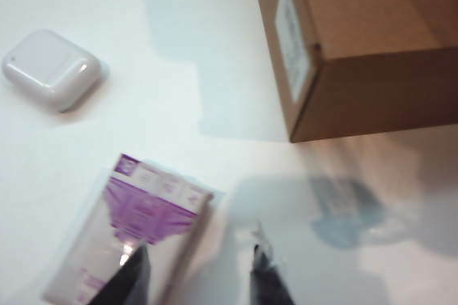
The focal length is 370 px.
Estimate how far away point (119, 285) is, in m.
0.079
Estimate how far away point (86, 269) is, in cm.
16.4
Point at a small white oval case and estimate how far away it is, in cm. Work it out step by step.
Position in the image: (53, 70)
Endpoints: (20, 43), (83, 93)
Apparent size = sqrt((83 - 20)^2 + (93 - 43)^2) = 80 px
True size ≈ 5.3 cm
Distance = focal length * true size / apparent size = 370 * 5.3 / 80 = 24.5 cm
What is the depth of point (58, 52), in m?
0.235
